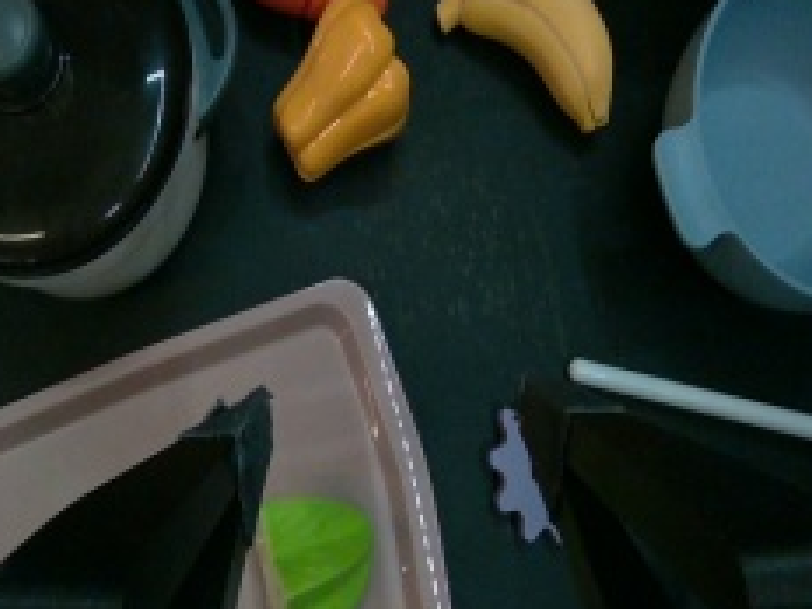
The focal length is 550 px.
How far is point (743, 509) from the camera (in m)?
0.08
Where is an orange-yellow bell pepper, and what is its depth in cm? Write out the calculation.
Pixel: (351, 92)
Edge pixels: (275, 114), (395, 49)
Size in pixels = sqrt((395 - 275)**2 + (114 - 49)**2) = 136 px
True size ~ 6.3 cm
Depth = focal length * true size / size in pixels = 550 * 6.3 / 136 = 25.5 cm
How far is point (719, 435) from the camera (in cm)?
28.4
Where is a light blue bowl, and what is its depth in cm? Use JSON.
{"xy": [736, 148], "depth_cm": 30.6}
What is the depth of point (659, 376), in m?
0.28
